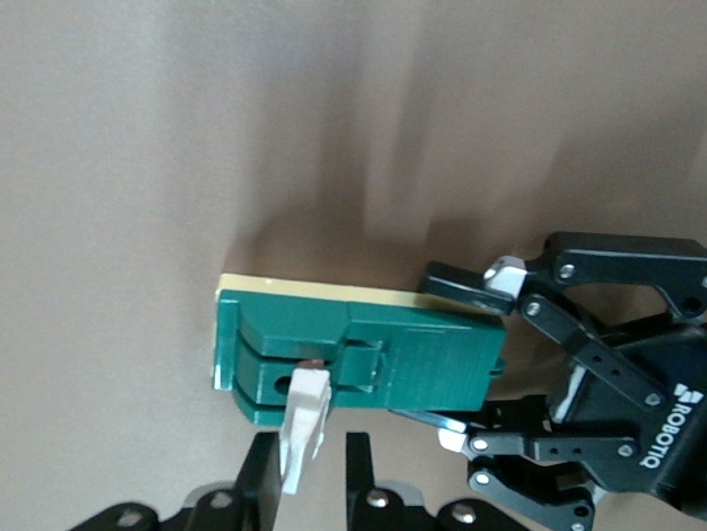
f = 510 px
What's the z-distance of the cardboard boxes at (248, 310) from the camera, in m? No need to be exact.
Cardboard boxes not visible
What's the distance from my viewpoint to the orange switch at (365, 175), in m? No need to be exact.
Not in view
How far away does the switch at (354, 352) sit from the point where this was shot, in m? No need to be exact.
0.20 metres
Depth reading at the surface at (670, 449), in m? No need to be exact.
0.20 metres
